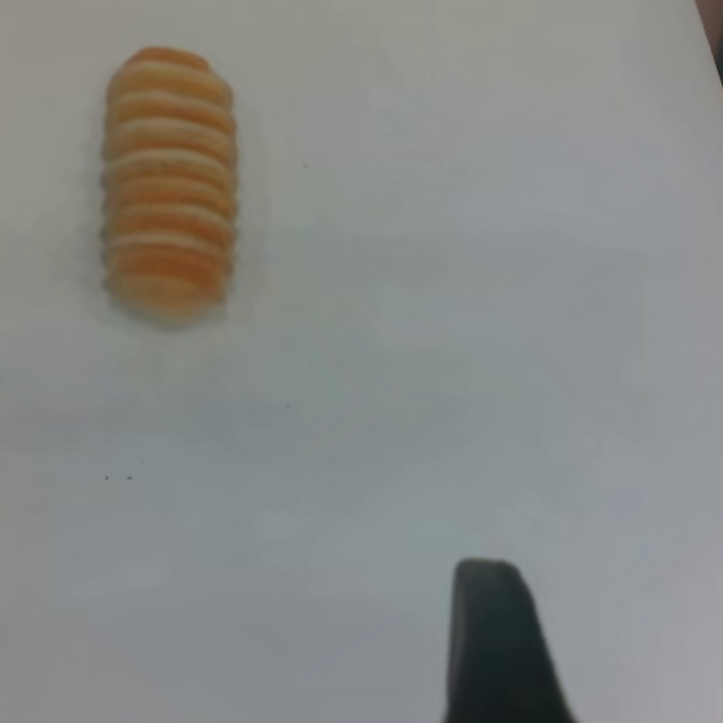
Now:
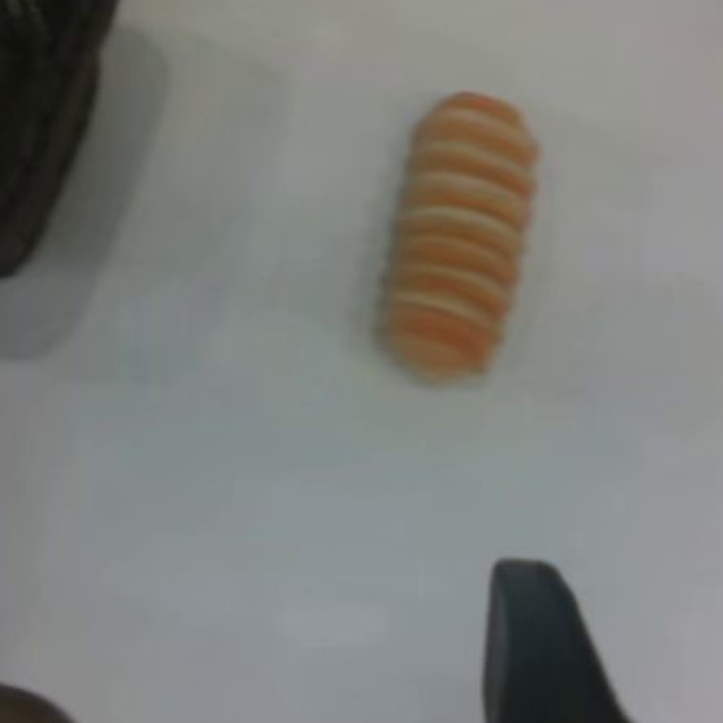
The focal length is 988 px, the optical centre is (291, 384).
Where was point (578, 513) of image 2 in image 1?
[340, 416]
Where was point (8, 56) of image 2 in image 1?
out of view
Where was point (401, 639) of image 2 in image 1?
[193, 574]
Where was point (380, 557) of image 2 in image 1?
[156, 501]
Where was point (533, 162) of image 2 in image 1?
[229, 101]
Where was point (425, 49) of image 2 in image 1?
[106, 20]
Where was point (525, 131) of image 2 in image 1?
[213, 73]
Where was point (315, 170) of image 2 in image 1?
[16, 145]
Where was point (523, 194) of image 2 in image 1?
[226, 131]
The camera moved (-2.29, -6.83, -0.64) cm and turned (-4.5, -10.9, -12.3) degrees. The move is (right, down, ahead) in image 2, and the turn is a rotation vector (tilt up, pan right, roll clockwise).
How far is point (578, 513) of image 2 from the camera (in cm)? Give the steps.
Same point in image 1: (340, 416)
Lens distortion: small
Without the rotation = (340, 416) rotated by (4.5, 10.9, 12.3) degrees = (531, 369)
Disparity in y = 369 − 513 = -144 px
Pixels from centre = 369 − 384 = -15 px
Depth = (focal length × move down − pixels from centre × move ahead) / disparity = (988 × (-6.83) − (-15) × (-0.64)) / (-144) = (-6748.04 − 9.6) / (-144) = -6757.64 / (-144) = 46.9 cm
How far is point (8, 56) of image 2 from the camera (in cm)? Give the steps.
Same point in image 1: out of view, so can't triangulate
Estimated depth ≈ 53.7 cm
